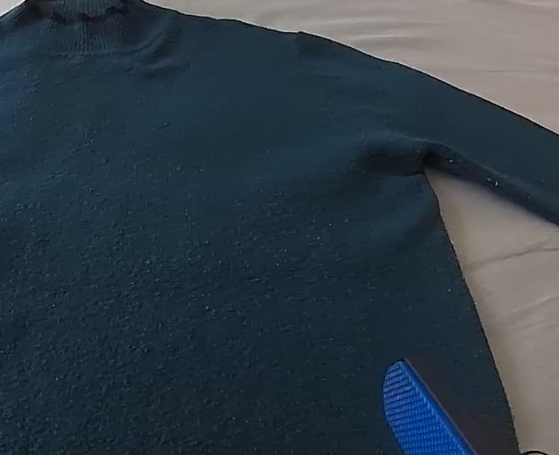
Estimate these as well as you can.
Prompt: If I'm looking through this camera, how far away is the surface at (338, 314)?
A) 27cm
B) 17cm
Response: A

Prompt: How far apart, point to point, are the surface at (140, 177) and the surface at (279, 414)?
A) 31cm
B) 17cm
C) 9cm
Response: B

Prompt: What distance is the surface at (130, 64) from the camera at?
A) 23cm
B) 14cm
C) 37cm
Response: C

Prompt: distance camera the surface at (140, 177)
A) 6cm
B) 14cm
C) 3cm
D) 30cm
Response: D

Prompt: Which has the larger distance to the camera, the surface at (279, 414) or the surface at (42, 109)?
A) the surface at (42, 109)
B) the surface at (279, 414)
Response: A

Prompt: Is it more than 20cm from the camera to the surface at (416, 285)?
A) Yes
B) No
Response: A

